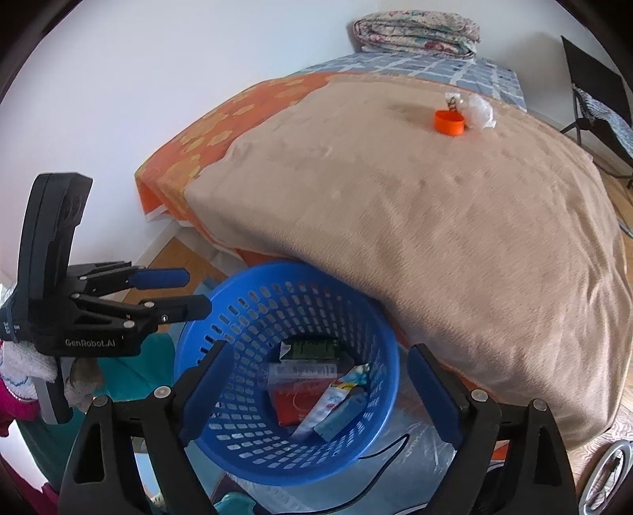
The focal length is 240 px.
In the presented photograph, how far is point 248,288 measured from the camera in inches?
12.41

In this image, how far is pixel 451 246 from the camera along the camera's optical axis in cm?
18.9

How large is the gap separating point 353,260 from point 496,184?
7.71 inches

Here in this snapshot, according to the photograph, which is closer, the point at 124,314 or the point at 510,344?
the point at 124,314

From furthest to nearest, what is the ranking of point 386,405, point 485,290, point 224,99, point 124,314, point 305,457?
point 224,99
point 305,457
point 386,405
point 485,290
point 124,314

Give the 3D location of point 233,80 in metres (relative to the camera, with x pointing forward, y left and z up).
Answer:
(0.698, 0.341, 0.778)

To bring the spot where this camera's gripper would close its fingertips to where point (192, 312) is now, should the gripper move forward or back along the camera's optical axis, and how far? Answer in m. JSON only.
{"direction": "forward", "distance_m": 0.025}

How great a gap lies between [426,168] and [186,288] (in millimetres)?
704

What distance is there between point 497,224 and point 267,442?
0.392 m

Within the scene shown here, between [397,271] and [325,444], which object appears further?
[325,444]

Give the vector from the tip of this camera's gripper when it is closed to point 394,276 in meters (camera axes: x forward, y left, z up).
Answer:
(0.059, -0.059, 0.035)

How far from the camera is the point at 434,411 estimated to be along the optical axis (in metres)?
0.078

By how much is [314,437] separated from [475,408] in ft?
1.255

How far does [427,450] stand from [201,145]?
801mm

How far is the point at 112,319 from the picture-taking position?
0.096 meters

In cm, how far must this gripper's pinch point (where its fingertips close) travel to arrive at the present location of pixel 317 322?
27.8

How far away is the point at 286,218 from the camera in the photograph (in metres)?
0.246

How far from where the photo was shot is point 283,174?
28.4 cm

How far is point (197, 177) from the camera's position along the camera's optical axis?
1.199 ft

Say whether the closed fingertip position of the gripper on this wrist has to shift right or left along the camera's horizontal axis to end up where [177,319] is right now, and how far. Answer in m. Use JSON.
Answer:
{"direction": "left", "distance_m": 0.096}

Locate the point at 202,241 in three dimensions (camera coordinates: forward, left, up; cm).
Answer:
(75.7, 39.6, 11.4)

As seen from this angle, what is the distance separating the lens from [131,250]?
2.324 feet

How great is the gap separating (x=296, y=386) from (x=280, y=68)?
4.031 feet

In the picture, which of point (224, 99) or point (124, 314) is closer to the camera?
point (124, 314)

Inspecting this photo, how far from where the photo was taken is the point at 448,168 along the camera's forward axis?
23.5 cm

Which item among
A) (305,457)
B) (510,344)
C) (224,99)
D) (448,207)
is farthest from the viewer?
(224,99)

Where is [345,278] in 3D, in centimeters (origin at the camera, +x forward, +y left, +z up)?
(20.9, -2.2, -0.3)
